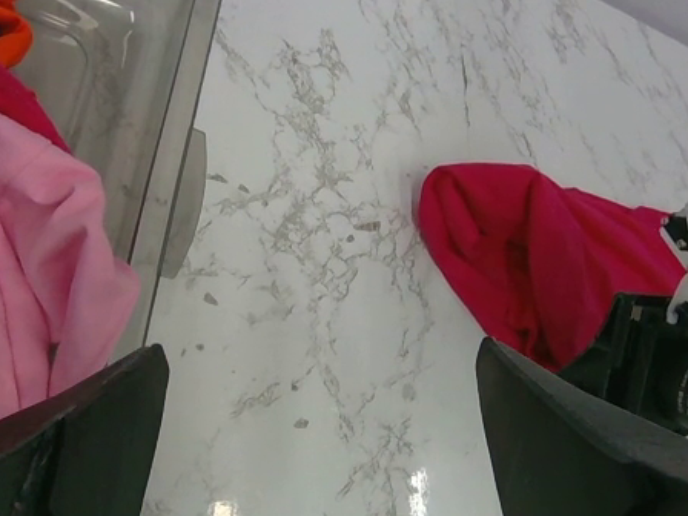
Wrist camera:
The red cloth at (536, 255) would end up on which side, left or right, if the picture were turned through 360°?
right
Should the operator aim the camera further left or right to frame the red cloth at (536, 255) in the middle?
right
